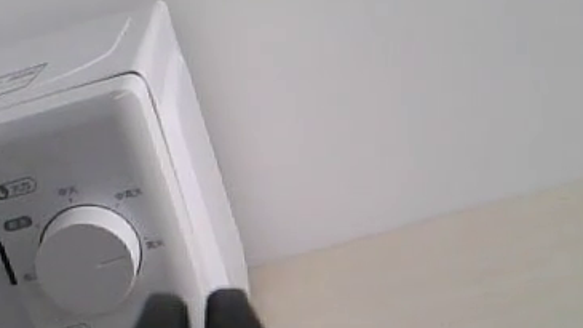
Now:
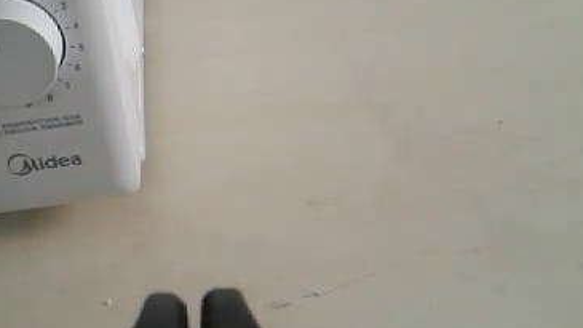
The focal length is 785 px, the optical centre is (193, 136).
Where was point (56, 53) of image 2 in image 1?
out of view
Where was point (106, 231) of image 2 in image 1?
out of view
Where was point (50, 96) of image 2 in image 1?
out of view
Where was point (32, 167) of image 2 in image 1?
out of view
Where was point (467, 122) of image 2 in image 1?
out of view
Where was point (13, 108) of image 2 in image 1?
out of view
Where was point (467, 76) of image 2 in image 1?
out of view
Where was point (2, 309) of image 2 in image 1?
out of view
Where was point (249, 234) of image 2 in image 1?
out of view
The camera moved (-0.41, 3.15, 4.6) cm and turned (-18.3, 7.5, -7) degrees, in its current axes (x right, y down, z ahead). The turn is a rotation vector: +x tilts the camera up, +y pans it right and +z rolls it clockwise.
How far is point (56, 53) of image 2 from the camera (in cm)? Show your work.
In image 1: out of view, so can't triangulate
Depth ≈ 32.9 cm
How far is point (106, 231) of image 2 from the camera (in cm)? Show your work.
In image 1: out of view, so can't triangulate
Depth ≈ 40.6 cm
